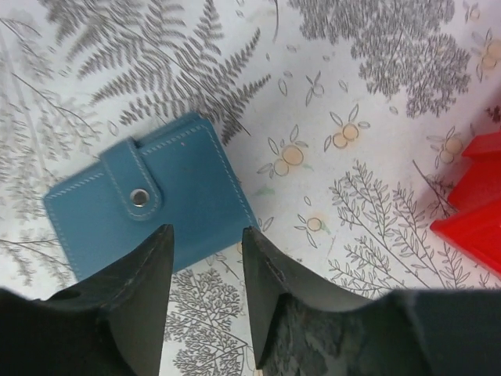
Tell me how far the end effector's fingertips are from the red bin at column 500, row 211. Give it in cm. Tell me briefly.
12.9 cm away.

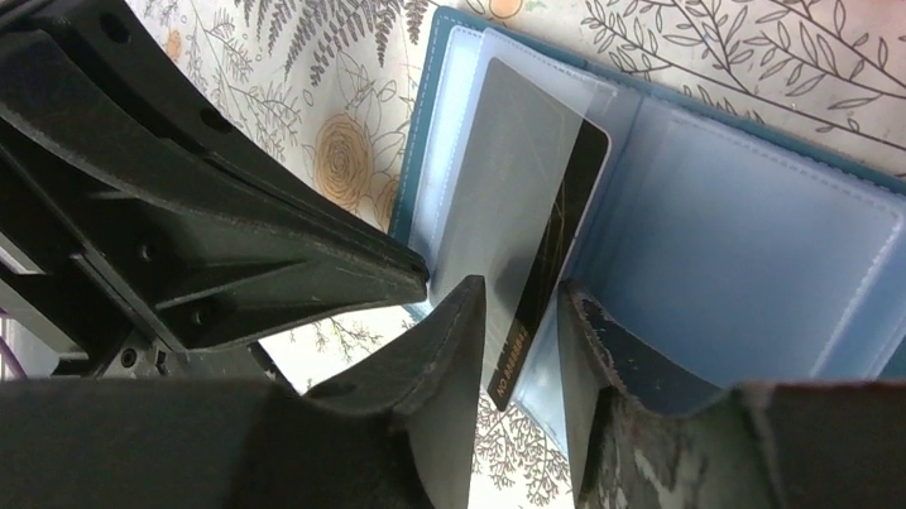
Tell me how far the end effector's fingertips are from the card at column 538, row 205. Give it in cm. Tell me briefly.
2.4 cm away.

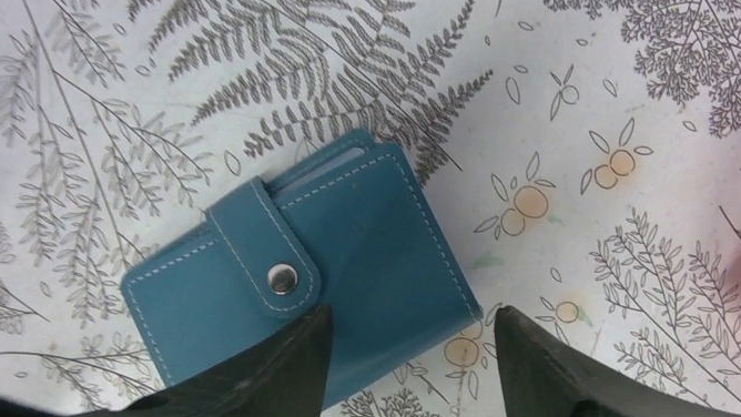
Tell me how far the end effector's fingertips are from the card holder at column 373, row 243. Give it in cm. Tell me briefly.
2.7 cm away.

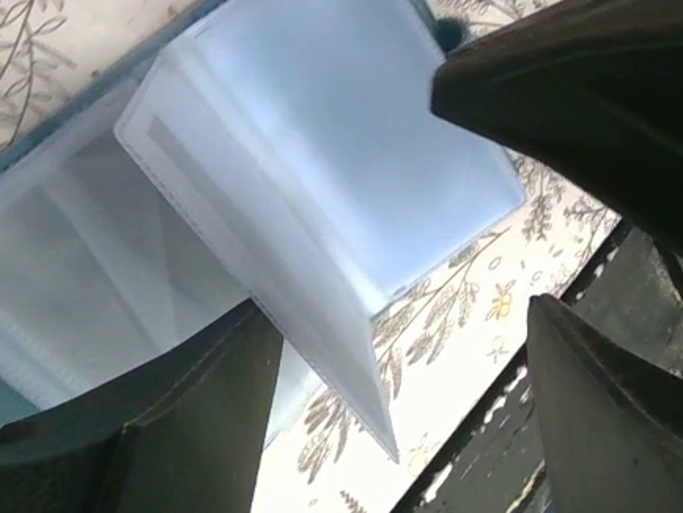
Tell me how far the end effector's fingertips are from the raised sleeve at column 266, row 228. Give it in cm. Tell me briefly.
3.5 cm away.

